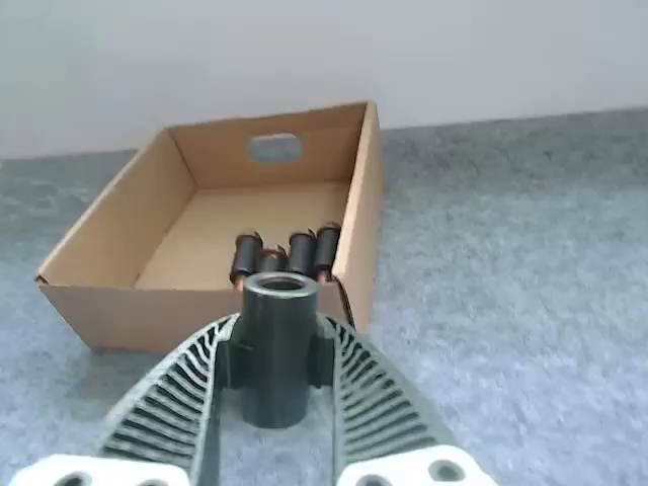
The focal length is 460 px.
Find the depth of the black sleeve near (275, 358). In cm, please. Use a full sentence. The black sleeve near (275, 358) has a depth from the camera of 11.1 cm.
Order the spot at (70, 461) and the spot at (442, 268) by distance to the camera: which is closest? Use a full sentence. Between the spot at (442, 268) and the spot at (70, 461), the nearer to the camera turns out to be the spot at (70, 461).
What's the depth of the spot at (516, 174) in this frame (cm)? Use a full sentence. The spot at (516, 174) is at a depth of 35.3 cm.
The spot at (485, 104) — depth (cm)? Use a full sentence. The camera is separated from the spot at (485, 104) by 41.3 cm.
The spot at (70, 461) from the black sleeve near (275, 358), distance (cm)? Use a full sentence. A string stretched from the spot at (70, 461) to the black sleeve near (275, 358) would measure 4.9 cm.
